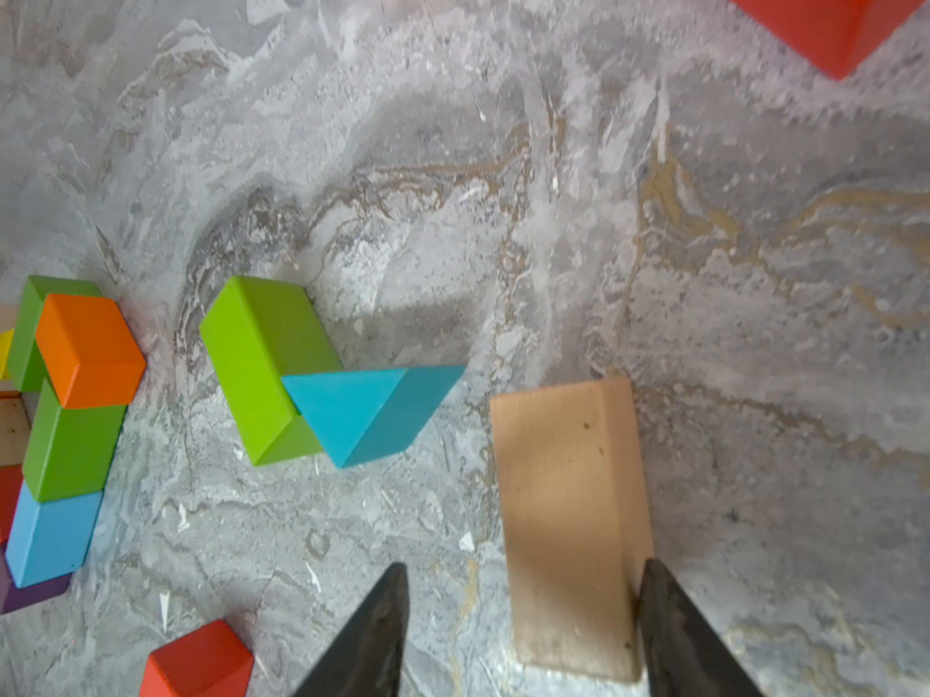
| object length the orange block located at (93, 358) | 2.6 in |
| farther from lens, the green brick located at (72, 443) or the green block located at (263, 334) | the green brick |
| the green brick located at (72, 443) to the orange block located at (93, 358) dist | 2.1 in |
